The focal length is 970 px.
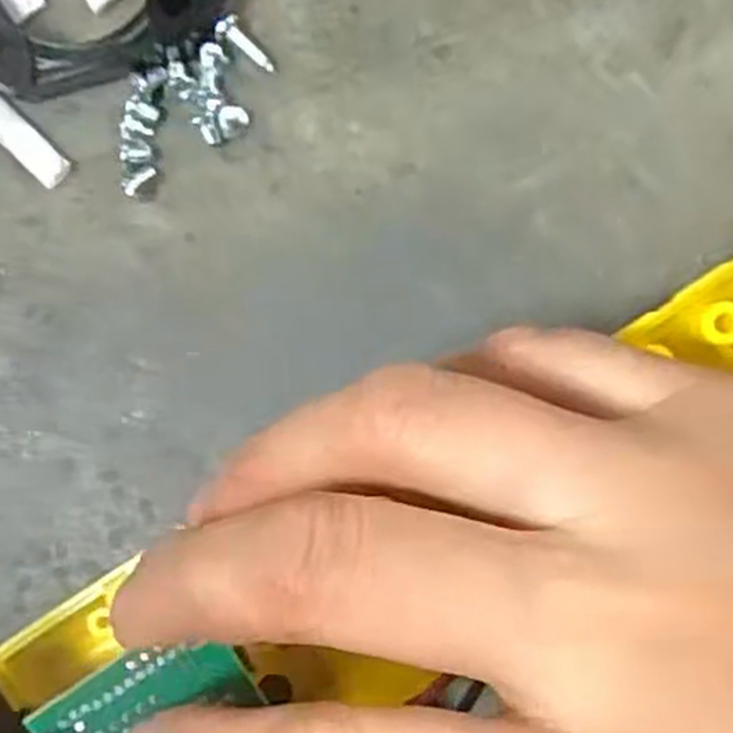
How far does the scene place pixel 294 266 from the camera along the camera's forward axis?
188 mm

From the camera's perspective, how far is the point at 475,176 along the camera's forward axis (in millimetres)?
188

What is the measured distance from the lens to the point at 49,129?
7.47 inches

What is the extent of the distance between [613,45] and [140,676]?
0.142 metres

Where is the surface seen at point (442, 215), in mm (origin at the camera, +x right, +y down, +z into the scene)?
(14, -28, 188)

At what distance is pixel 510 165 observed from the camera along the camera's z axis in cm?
18.8

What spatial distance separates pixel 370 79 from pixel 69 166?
6.1 cm

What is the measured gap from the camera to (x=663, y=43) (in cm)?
18.8

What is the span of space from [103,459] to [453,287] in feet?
0.251

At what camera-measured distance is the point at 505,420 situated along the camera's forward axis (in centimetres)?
12.5

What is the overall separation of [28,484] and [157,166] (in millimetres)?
68

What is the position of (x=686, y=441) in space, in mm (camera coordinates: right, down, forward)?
(40, 10, 125)

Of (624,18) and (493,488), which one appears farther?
(624,18)

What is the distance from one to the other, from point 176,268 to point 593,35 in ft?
0.294

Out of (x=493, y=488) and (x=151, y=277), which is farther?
(x=151, y=277)

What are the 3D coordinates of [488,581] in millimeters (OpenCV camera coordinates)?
(14, 25, 114)

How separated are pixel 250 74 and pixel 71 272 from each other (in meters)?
0.052

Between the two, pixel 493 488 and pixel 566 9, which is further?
pixel 566 9

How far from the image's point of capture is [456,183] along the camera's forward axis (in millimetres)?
189

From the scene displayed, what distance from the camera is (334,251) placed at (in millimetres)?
188

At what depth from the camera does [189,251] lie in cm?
18.9
